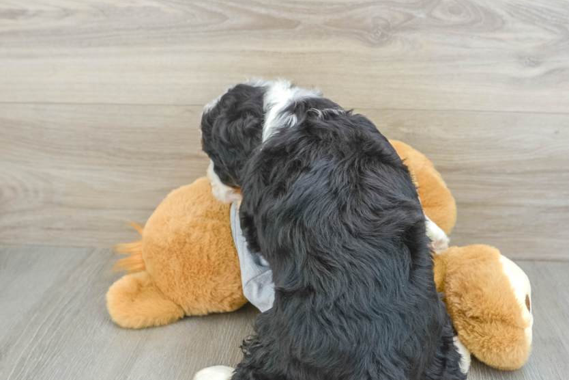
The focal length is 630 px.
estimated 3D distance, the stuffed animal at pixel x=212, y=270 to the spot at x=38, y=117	312mm
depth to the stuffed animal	687mm
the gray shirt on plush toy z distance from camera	649mm
